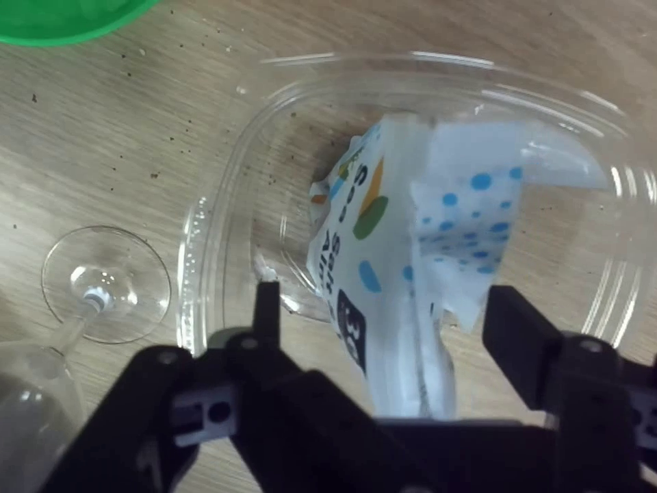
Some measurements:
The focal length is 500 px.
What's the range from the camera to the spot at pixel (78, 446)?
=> roughly 8.4 centimeters
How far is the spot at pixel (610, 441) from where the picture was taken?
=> roughly 8.5 centimeters
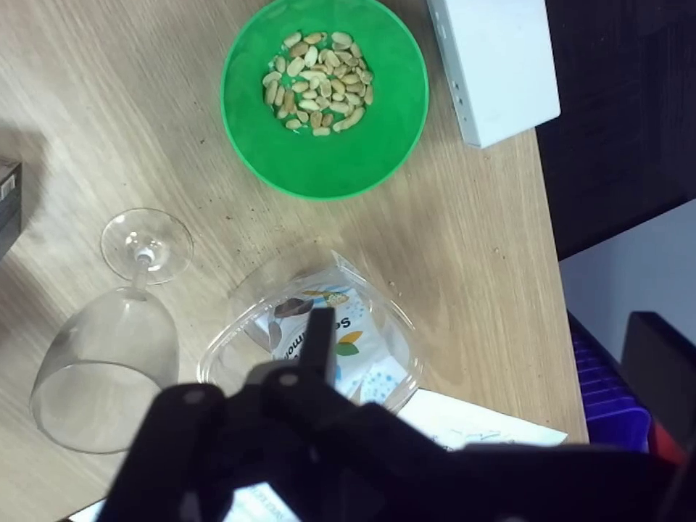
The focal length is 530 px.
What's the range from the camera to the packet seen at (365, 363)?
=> roughly 40.8 centimeters
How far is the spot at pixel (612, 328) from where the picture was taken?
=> roughly 140.3 centimeters
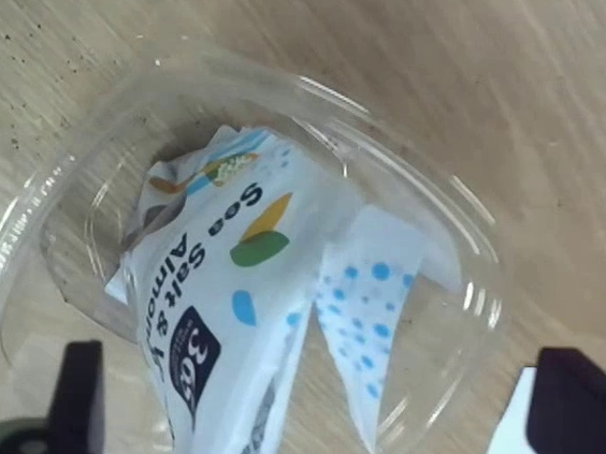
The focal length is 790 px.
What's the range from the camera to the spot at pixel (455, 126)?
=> roughly 38.1 centimeters
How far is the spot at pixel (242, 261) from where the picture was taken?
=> roughly 21.9 centimeters
